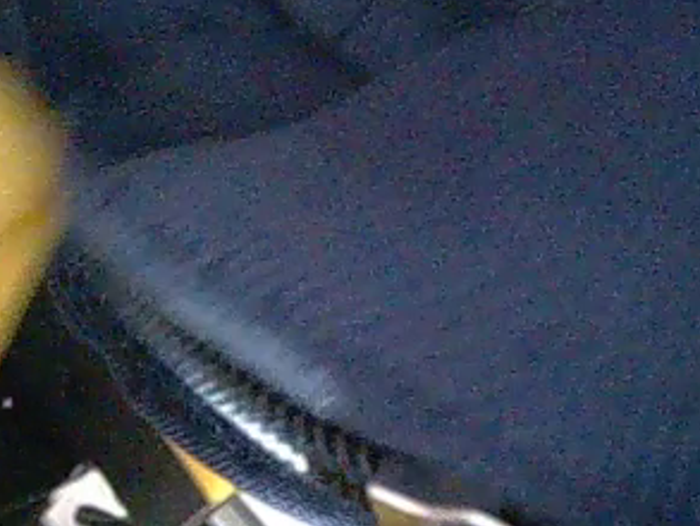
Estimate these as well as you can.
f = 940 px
**If you measured from the camera, how much farther would point 144,493 be than point 46,182, in cm?**
Roughly 9.4 centimetres farther from the camera.

**What is the Euclidean distance between point 46,515 and point 120,462, in cm?**
Approximately 1.6 centimetres.

**Quick one: depth of point 120,462, in cm?**
The depth is 17.6 centimetres.

